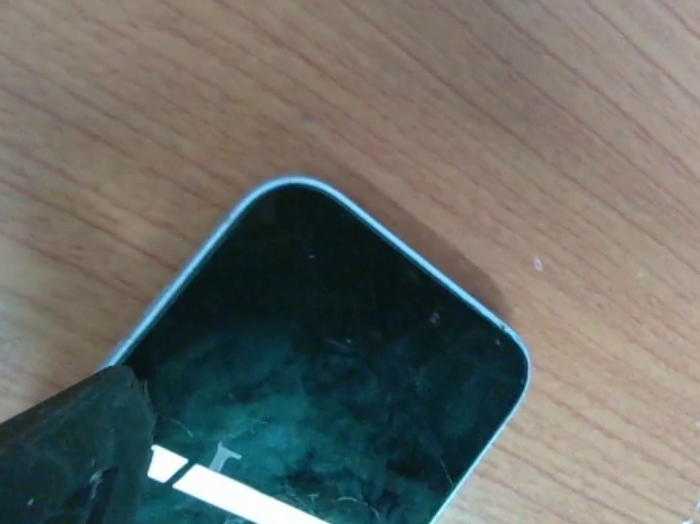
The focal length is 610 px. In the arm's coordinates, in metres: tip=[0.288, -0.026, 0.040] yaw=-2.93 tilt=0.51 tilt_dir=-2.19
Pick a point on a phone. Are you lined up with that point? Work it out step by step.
Phone: pixel (332, 385)
Spot straight below the gripper: (381, 345)
Offset right in the image: about -0.010 m
Offset up in the image: about -0.007 m
Image right, in the arm's axes = (cos(yaw), sin(yaw)) = (cos(-2.93), sin(-2.93)) = (-0.978, -0.210)
Image up, in the arm's axes = (-sin(yaw), cos(yaw)) = (0.210, -0.978)
Move = offset right * image right + offset up * image up = -0.010 * (-0.978, -0.210) + (-0.007) * (0.210, -0.978) = (0.008, 0.009) m
Target = tip + move = (0.288, -0.026) + (0.008, 0.009) = (0.296, -0.017) m
Distance to move = sqrt(0.008^2 + 0.009^2) = 0.012 m
Lined up (within 0.02 m)? 0.012 < 0.02, so yes
